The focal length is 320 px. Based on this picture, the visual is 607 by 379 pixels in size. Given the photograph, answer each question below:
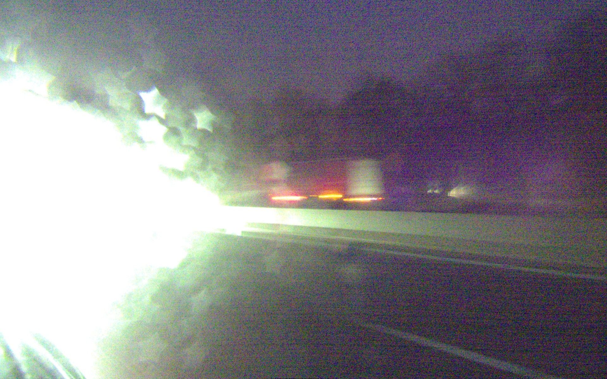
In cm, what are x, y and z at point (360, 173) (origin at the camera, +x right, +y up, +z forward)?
(464, 105, 2359)

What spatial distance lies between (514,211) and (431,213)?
1816mm

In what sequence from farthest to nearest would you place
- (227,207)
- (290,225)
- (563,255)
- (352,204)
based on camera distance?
(227,207) > (290,225) > (352,204) > (563,255)

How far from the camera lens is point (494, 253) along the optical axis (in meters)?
7.08

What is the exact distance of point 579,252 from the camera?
20.4ft

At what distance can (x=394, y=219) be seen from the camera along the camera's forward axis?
29.4 ft

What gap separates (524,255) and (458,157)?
36.7 m

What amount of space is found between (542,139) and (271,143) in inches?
2009

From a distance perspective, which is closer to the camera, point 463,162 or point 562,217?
point 562,217

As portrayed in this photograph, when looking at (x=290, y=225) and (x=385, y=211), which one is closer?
(x=385, y=211)

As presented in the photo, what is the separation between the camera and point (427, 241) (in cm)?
820

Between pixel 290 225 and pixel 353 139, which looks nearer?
pixel 290 225

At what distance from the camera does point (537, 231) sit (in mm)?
6751

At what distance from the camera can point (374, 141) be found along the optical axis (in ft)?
155

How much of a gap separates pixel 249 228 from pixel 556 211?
991 centimetres

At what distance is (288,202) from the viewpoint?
12.9 meters

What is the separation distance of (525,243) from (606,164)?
2882 centimetres

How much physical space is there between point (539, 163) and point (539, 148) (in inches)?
62.9

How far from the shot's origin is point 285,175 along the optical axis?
94.8ft

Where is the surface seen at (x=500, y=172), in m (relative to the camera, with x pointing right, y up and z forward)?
(22.08, 1.70, 34.52)

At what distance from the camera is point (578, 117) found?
103ft

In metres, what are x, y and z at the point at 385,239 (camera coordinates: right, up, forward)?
(2.48, -1.41, 9.00)

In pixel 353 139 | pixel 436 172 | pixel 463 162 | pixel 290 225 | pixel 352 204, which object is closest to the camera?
pixel 352 204
